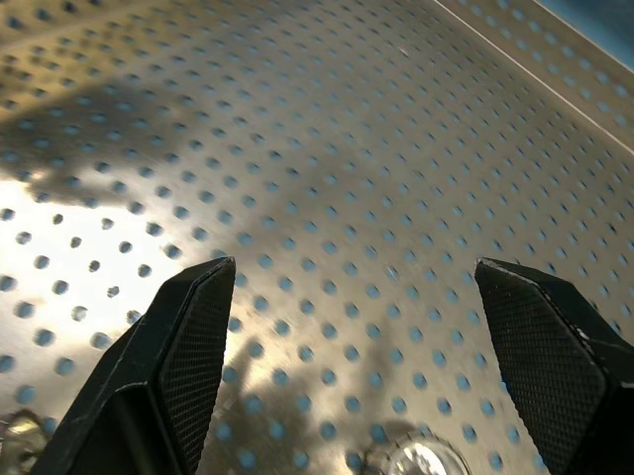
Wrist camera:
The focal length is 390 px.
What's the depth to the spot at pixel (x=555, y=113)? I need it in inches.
11.0 inches
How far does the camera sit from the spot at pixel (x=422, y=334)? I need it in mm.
189 millimetres
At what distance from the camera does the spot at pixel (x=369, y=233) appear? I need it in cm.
20.7 centimetres
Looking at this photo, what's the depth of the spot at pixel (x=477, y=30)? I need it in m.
0.306 metres
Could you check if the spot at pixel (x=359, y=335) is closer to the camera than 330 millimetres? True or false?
true
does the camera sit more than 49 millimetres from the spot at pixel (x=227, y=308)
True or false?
true
